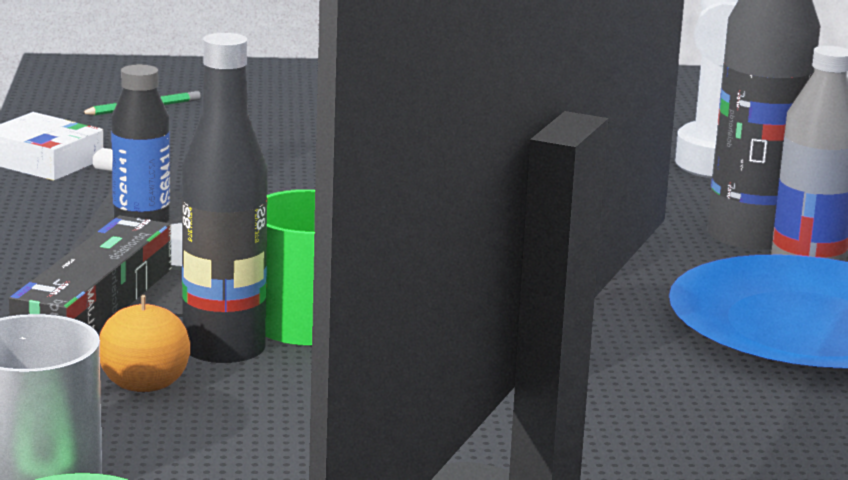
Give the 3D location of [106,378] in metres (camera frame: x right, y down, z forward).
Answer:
(-0.222, 0.097, 1.394)

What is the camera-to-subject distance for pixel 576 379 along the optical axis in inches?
43.76

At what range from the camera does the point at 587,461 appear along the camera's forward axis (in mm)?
1307

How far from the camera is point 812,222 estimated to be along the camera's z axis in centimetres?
161.1

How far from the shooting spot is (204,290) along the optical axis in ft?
4.613

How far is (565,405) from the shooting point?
110.0cm

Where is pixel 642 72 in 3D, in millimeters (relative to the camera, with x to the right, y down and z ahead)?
(134, -103, 1227)

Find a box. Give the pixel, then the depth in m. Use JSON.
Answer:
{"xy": [100, 273], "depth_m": 1.460}

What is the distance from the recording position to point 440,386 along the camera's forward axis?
3.218 ft

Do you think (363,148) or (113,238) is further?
(113,238)

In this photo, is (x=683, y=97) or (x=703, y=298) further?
(x=683, y=97)

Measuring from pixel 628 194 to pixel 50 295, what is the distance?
434 millimetres

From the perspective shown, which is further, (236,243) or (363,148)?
(236,243)

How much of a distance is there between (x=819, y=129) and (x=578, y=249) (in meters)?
0.571

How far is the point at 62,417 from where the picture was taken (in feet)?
3.938

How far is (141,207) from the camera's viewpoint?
5.409 feet

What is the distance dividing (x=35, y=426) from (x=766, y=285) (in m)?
0.641

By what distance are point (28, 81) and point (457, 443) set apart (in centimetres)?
112.1
